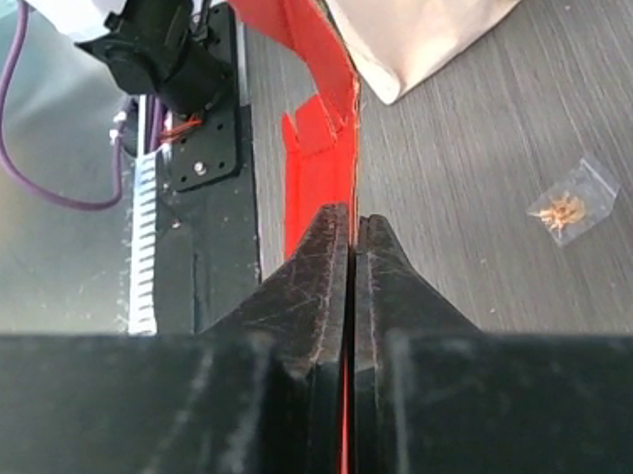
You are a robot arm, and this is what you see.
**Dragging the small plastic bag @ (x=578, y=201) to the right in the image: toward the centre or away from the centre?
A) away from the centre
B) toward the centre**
A

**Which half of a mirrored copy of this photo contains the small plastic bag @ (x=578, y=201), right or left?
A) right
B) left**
B

